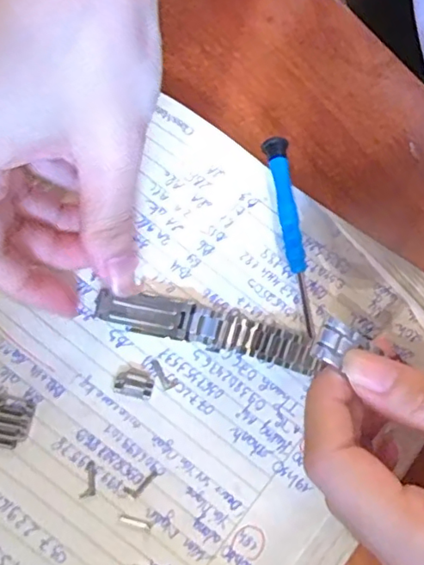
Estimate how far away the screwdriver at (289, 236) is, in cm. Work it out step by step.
Opposite edges: (277, 136), (309, 339)
Actual size parallel to the image plane ≈ 8.1 cm
Size in pixels = √((309 - 277)² + (339 - 136)²) = 206 px
Focal length ≈ 560 px
Distance = focal length × actual size / size in pixels = 560 × 8.1 / 206 = 22.0 cm
